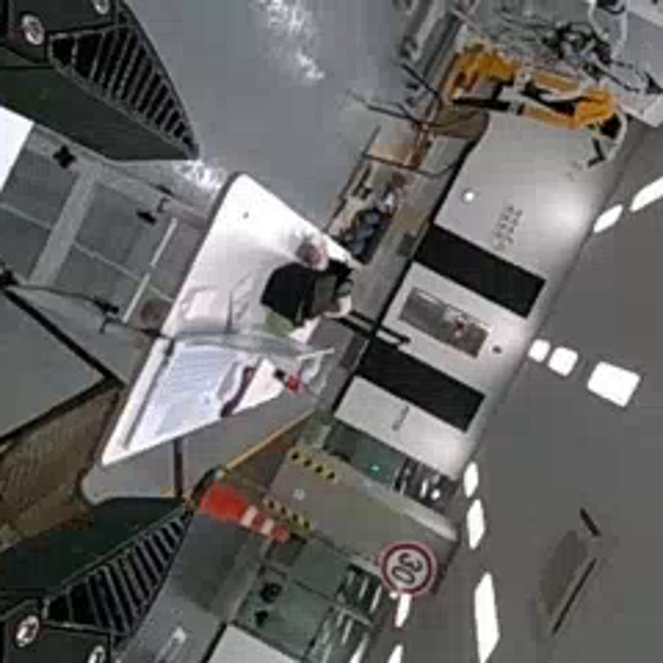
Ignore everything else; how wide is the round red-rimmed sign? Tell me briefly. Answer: Measured across, the round red-rimmed sign comes to 0.47 m.
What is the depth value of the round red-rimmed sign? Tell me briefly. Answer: From the viewpoint of this photo, the round red-rimmed sign is 5.05 m away.
